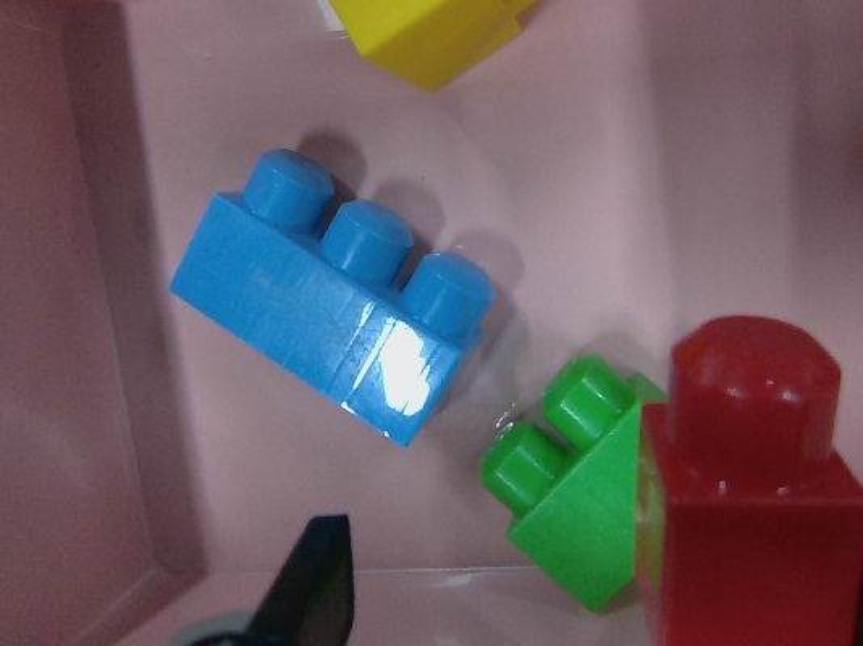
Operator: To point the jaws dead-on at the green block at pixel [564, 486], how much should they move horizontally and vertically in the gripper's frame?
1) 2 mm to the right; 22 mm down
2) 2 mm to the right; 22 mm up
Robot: 1
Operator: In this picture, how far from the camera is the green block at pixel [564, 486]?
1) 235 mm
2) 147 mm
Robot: 1
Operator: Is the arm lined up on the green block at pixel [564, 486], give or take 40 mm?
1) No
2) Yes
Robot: 2
